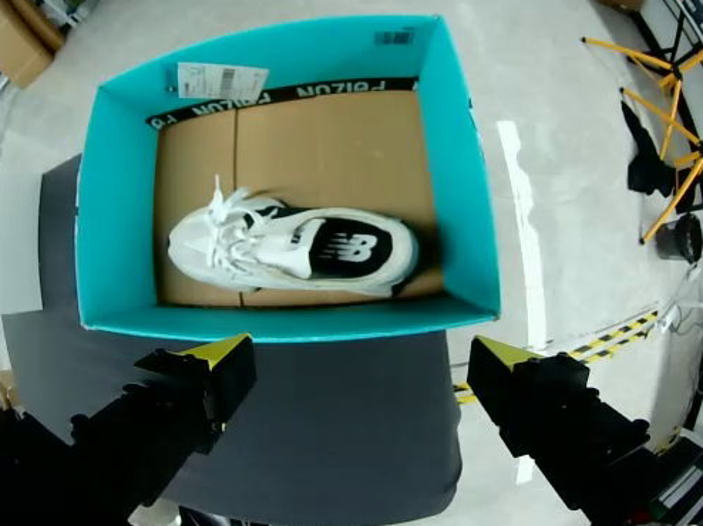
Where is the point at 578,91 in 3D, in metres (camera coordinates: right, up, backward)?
(1.236, 0.900, -1.088)

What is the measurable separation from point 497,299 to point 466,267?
6.6 centimetres

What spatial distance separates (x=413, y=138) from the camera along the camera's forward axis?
1.165 feet

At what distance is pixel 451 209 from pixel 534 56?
1.569 meters

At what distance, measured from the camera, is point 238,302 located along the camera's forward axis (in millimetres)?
364

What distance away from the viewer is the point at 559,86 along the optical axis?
3.596ft

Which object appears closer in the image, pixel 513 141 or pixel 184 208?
pixel 184 208

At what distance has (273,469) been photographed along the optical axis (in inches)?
14.60

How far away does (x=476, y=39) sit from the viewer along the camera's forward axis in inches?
43.87

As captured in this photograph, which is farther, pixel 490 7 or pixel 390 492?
pixel 490 7

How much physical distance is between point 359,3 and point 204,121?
4.493 feet

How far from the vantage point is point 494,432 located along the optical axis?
113.6 centimetres

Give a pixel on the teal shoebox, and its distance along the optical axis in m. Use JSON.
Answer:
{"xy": [120, 198], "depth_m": 0.294}

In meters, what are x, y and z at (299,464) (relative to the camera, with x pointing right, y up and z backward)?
(-0.079, -0.299, -0.369)

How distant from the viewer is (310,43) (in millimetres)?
247

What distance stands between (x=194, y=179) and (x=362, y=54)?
0.275 metres

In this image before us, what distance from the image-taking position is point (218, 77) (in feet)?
0.917

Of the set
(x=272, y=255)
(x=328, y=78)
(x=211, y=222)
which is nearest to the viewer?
(x=272, y=255)
